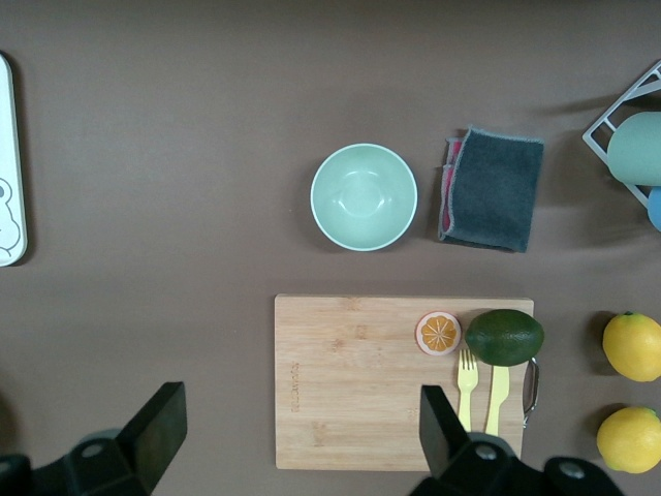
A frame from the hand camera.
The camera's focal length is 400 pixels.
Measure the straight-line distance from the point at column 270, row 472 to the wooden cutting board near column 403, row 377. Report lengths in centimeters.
23.0
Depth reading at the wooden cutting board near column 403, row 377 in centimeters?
51.6
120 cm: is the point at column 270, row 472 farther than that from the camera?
No.
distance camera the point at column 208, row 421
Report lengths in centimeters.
53.9
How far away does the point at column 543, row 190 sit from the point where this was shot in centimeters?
49.8
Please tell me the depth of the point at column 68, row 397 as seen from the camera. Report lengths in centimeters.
53.6
